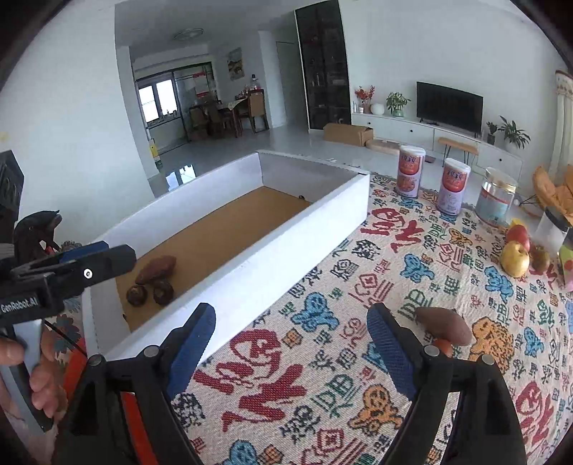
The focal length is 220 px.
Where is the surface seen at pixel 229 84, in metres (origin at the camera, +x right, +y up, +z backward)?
(-1.447, 3.846, -4.084)

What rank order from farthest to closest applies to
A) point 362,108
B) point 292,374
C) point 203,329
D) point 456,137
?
point 362,108 > point 456,137 > point 292,374 > point 203,329

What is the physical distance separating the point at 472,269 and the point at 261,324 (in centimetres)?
35.0

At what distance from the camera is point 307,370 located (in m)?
0.214

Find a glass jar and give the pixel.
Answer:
(499,196)

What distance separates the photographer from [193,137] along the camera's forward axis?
4.404 meters

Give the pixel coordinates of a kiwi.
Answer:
(540, 258)

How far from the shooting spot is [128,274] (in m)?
0.353

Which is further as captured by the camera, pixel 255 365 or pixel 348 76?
pixel 348 76

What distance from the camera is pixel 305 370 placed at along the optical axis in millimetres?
215

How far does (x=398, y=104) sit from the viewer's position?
7.059 ft

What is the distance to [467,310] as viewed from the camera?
0.745 ft

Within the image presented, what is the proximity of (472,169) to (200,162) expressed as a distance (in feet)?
11.706

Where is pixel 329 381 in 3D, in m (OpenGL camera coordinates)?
(0.042, -0.145, -0.202)

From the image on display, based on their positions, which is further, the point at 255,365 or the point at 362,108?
the point at 362,108

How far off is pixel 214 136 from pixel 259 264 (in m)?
4.906

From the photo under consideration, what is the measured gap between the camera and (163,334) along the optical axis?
16.9cm

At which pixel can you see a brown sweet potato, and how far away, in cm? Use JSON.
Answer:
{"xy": [444, 326], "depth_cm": 20.2}

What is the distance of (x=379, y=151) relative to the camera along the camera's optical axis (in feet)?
7.697

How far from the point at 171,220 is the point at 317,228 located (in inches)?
12.71
